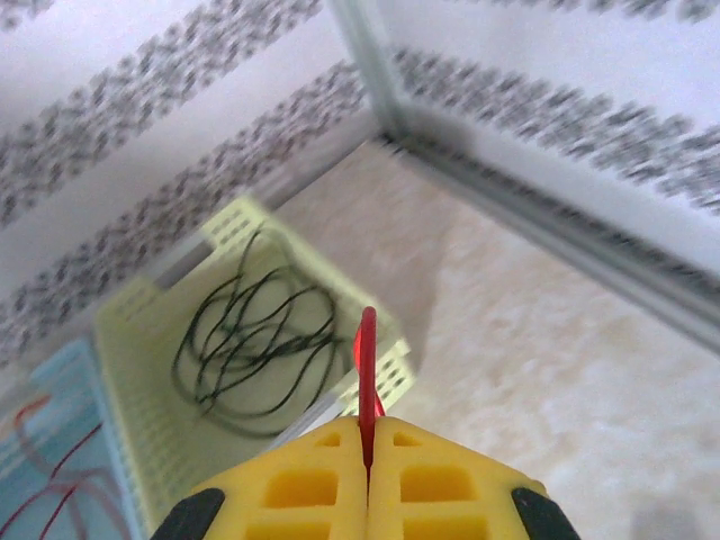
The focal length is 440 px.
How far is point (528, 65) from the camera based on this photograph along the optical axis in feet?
1.215

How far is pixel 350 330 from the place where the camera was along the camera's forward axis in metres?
0.417

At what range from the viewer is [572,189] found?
16.84 inches

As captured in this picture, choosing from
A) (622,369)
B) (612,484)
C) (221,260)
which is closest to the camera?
(612,484)

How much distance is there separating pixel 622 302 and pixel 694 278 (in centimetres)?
8.0

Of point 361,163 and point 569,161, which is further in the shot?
point 361,163

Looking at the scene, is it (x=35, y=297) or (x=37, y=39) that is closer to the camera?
(x=37, y=39)

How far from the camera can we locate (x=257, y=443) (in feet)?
1.254

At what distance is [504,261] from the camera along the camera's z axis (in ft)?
1.324

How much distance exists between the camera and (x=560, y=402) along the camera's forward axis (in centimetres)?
31.0

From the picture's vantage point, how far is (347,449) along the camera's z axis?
0.076 meters

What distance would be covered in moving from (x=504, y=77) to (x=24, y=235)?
0.542 m

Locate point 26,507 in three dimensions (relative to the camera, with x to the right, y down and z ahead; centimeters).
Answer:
(-33.1, 23.1, 43.5)

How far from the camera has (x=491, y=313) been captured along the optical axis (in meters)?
0.376

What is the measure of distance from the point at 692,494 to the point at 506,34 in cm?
35.4

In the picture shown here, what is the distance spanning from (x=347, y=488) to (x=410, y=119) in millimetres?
614

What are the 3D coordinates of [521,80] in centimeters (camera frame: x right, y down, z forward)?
(14.3, -17.3, 39.0)
